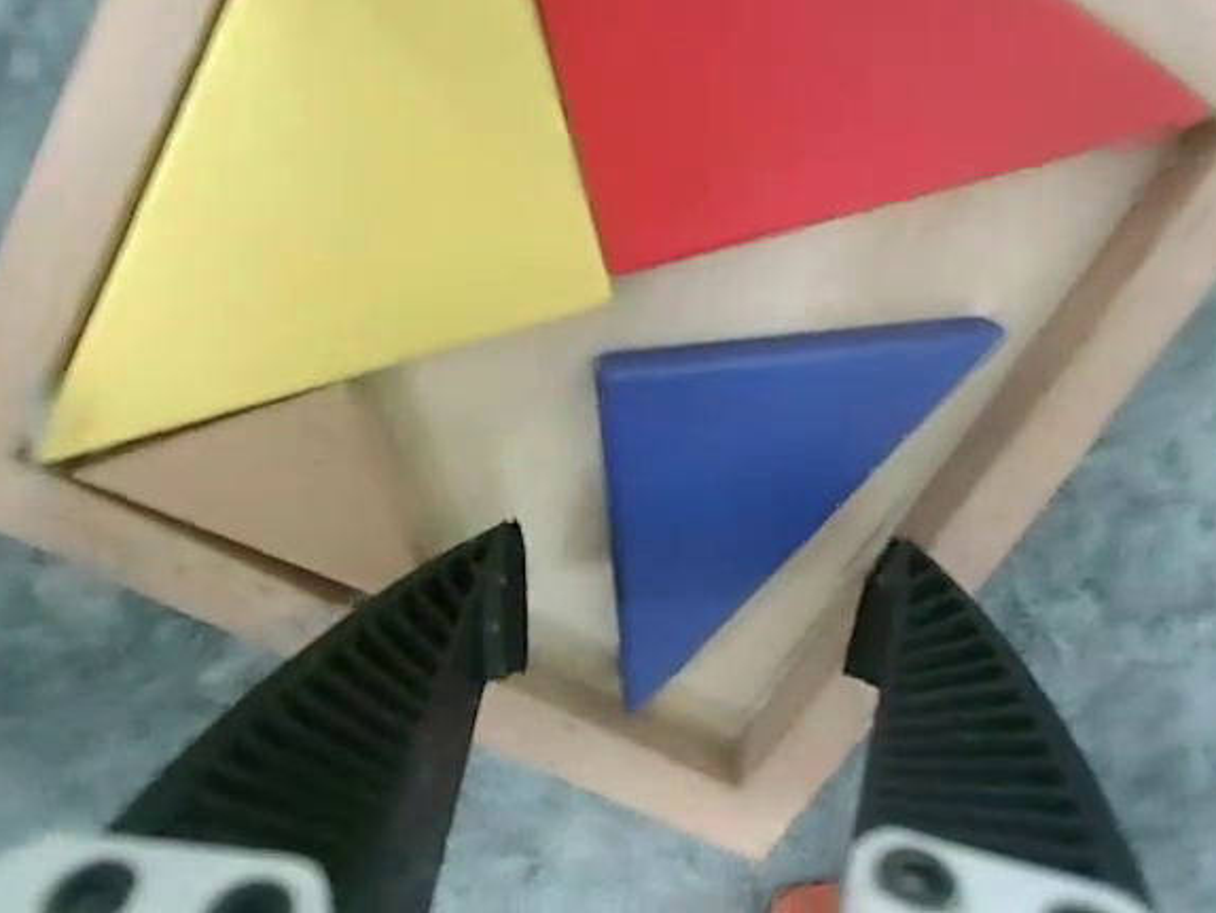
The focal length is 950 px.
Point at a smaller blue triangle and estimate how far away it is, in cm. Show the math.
Location: (746, 460)
Edge pixels: (642, 349), (822, 524)
Size in the image = √((822 - 642)² + (524 - 349)²) = 251 px
Physical size ≈ 3.3 cm
Depth = focal length × physical size / size in the image = 950 × 3.3 / 251 = 12.5 cm
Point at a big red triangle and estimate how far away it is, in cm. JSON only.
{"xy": [823, 43], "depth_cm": 10.0}
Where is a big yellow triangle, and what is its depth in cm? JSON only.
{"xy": [348, 172], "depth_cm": 10.2}
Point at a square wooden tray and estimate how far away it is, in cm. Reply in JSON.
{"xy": [39, 301], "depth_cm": 10.6}
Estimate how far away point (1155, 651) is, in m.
0.14
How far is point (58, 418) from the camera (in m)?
0.11
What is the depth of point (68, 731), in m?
0.13
